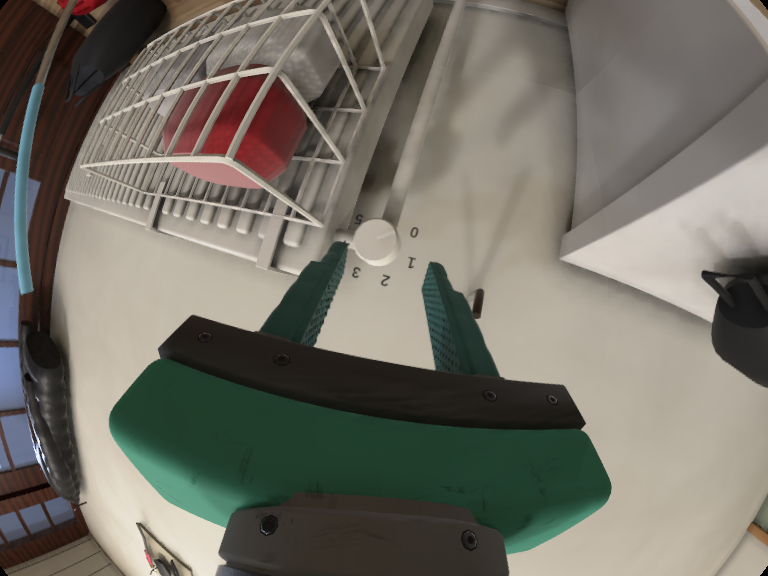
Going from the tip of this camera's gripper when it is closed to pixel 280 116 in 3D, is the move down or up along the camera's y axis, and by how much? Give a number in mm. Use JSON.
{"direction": "up", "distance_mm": 117}

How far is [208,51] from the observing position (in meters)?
0.147

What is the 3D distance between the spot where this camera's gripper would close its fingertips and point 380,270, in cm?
12.9

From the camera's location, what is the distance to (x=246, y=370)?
6.3cm

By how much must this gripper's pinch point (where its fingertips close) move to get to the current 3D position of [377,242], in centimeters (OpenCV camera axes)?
(-0.7, -2.5, 4.1)

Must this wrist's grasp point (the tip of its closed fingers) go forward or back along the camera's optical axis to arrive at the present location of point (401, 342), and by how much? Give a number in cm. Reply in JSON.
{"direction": "forward", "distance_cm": 11.7}

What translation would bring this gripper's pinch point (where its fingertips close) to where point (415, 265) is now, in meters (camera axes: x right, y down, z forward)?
(0.035, -0.011, 0.122)

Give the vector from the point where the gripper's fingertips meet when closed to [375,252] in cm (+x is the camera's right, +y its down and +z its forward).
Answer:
(-0.9, -1.6, 4.1)

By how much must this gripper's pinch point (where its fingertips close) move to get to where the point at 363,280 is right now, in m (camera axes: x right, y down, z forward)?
(-0.026, 0.006, 0.132)

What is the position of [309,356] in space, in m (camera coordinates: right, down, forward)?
(-0.020, 0.019, 0.074)

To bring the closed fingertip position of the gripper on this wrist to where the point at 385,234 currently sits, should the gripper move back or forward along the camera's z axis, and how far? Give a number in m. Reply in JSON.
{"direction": "forward", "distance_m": 0.039}

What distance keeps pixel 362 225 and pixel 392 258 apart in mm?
40

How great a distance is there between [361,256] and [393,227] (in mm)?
38

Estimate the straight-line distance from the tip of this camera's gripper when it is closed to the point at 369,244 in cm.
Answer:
5.0

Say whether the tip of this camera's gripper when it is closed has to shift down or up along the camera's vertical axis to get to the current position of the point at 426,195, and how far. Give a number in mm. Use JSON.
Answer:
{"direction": "up", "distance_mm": 97}

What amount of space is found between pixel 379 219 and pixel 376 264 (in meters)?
0.041

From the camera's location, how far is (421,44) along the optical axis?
356 mm

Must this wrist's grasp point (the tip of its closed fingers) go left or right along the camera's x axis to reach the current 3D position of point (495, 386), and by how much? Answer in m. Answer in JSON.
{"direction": "right", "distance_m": 0.032}

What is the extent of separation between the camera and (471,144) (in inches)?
12.89

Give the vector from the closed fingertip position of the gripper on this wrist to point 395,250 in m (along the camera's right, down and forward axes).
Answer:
(0.009, -0.017, 0.039)
